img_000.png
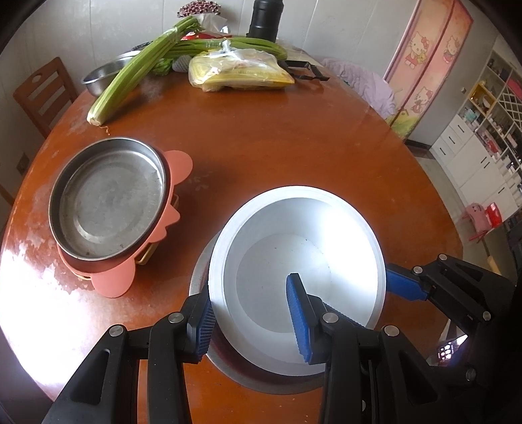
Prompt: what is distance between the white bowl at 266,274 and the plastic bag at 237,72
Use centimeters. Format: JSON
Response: {"value_cm": 38}

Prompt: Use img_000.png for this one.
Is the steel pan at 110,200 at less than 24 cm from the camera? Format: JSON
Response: {"value": true}

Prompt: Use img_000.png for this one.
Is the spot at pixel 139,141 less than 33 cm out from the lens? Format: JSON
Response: {"value": true}

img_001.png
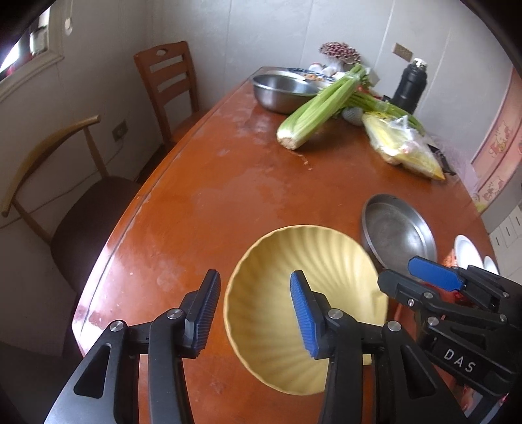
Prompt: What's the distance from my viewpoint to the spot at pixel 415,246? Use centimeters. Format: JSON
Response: {"value_cm": 23}

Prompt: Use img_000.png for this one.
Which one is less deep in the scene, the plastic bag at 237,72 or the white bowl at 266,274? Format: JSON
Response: {"value": "white bowl"}

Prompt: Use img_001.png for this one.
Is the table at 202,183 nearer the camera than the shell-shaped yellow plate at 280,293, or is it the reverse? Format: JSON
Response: {"value": "shell-shaped yellow plate"}

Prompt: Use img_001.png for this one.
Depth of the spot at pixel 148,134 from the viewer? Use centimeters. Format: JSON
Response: {"value_cm": 105}

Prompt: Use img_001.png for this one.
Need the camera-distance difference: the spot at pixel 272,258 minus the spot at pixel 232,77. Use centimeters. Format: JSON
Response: {"value_cm": -72}

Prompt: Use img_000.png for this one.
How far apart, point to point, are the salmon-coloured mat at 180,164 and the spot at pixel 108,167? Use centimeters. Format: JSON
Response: {"value_cm": 9}

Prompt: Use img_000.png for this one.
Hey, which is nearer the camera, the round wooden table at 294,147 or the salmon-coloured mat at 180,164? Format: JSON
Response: {"value": "salmon-coloured mat"}

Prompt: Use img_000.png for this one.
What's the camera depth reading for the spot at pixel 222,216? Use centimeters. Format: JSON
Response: {"value_cm": 22}

